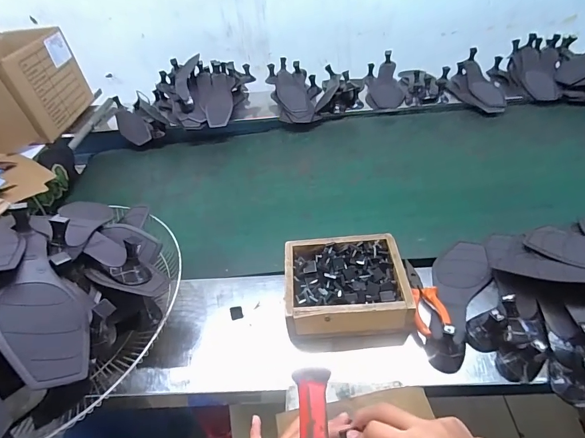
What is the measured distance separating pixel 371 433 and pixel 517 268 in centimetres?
36.0

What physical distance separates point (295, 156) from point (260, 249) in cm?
33.0

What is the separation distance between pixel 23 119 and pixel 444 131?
1.113 metres

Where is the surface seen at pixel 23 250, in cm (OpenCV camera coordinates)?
(-33.2, 3.9, 43.9)

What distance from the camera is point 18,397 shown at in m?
0.419

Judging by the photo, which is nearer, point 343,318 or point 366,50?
point 343,318

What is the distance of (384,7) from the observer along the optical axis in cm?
170.3

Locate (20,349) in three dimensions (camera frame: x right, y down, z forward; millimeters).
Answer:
(-282, 135, 369)

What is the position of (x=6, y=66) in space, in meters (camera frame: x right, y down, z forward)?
(-0.717, -0.382, 0.891)

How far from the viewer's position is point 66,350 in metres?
0.393

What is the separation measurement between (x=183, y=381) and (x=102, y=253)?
0.216m

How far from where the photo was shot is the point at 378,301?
51.0 cm

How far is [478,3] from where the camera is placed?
1666mm

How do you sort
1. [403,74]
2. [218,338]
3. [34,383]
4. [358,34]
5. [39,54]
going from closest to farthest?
[34,383] → [218,338] → [39,54] → [403,74] → [358,34]

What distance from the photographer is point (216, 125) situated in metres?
1.020

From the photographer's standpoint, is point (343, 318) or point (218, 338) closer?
point (343, 318)

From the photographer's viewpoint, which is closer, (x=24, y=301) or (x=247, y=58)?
(x=24, y=301)

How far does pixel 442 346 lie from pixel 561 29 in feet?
6.517

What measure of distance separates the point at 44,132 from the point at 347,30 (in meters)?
1.431

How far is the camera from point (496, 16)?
169.6cm

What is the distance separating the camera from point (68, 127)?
41.33 inches

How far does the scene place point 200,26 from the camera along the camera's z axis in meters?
1.718

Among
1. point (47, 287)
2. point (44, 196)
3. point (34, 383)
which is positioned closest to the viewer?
point (34, 383)
